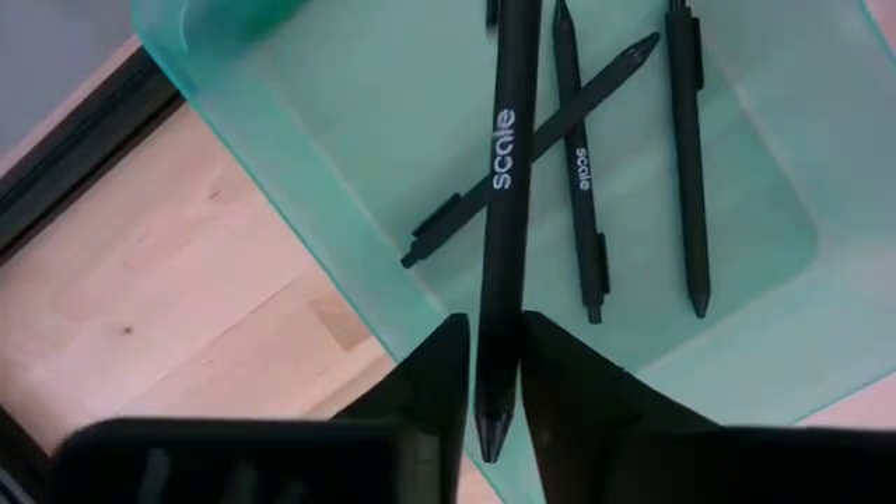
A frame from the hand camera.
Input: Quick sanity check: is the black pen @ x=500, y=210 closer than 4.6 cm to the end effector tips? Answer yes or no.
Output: yes
